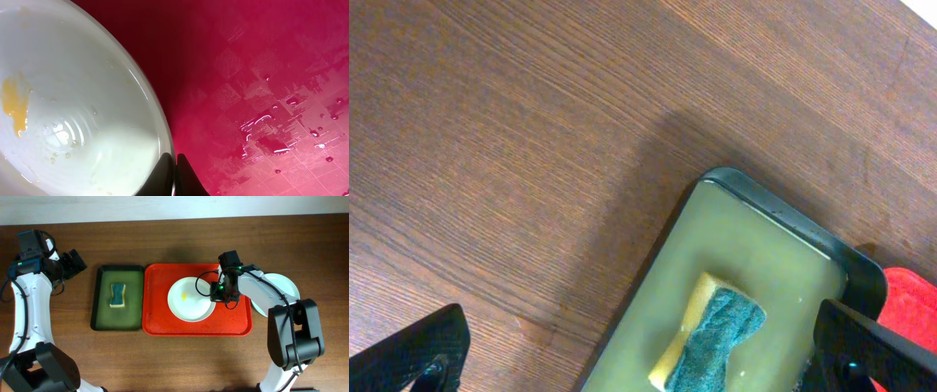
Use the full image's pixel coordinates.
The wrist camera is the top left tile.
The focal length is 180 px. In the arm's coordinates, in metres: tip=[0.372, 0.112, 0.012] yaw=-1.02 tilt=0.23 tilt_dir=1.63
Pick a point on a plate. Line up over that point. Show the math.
Plate: pixel (81, 109)
Spot straight below the gripper: (178, 144)
Gap right in the picture ≈ -0.056 m
Gap up in the picture ≈ 0.023 m
Picture right, in the arm's axes = (cos(yaw), sin(yaw)) = (cos(-1.02), sin(-1.02)) = (0.523, -0.852)
Picture up, in the arm's axes = (-sin(yaw), cos(yaw)) = (0.852, 0.523)
Move = gap right · picture right + gap up · picture up = -0.056 · (0.523, -0.852) + 0.023 · (0.852, 0.523) = (-0.010, 0.060) m
Goal = tip + move = (0.372, 0.112) + (-0.010, 0.060) = (0.362, 0.172) m
Distance to move = √((-0.010)² + 0.060²) = 0.061 m
Lined up before moving (within 0.02 m)? 0.061 ≥ 0.02, so no
